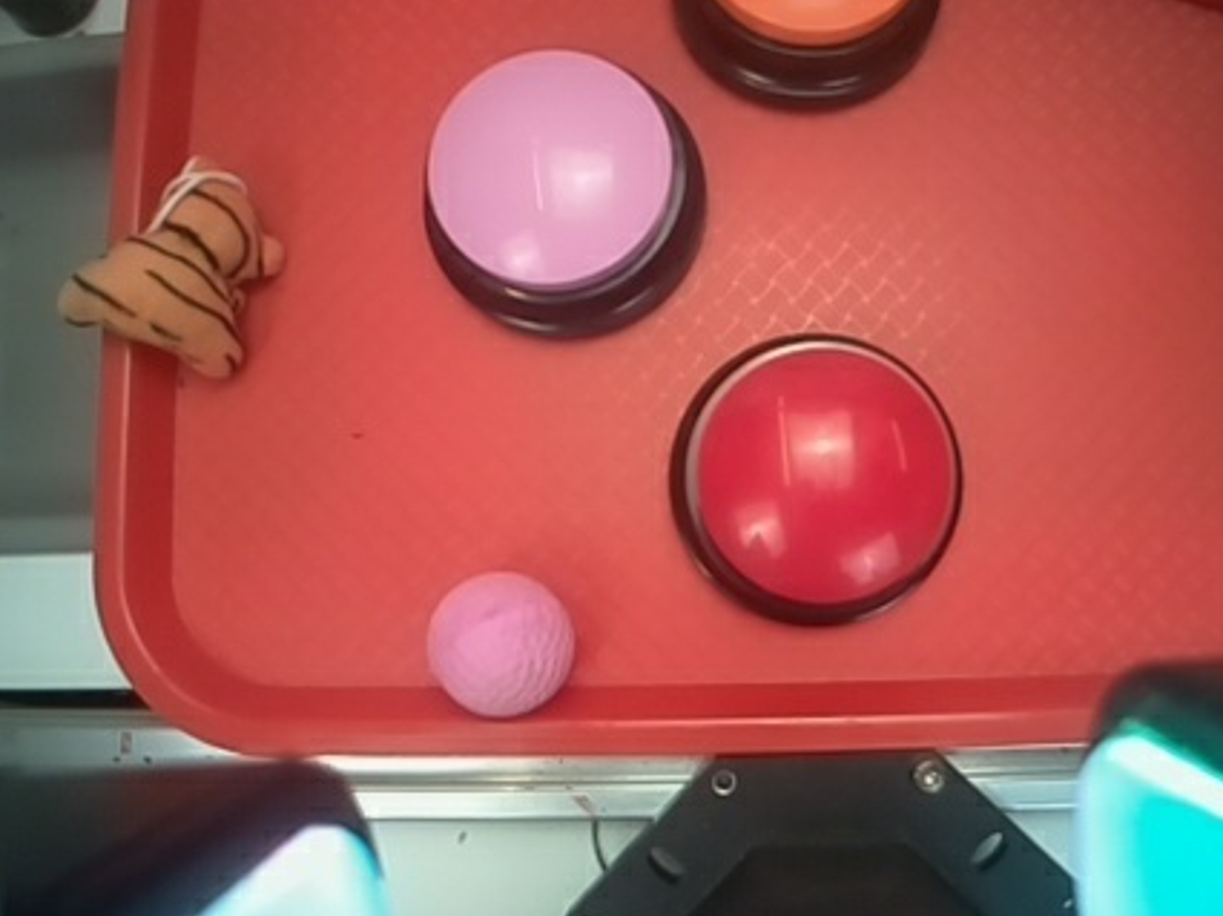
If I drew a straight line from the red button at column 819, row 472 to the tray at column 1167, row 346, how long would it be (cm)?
About 12.8 cm, straight-line.
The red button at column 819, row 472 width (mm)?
80 mm, roughly.
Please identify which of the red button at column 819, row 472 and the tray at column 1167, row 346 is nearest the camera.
The red button is the nearer one.
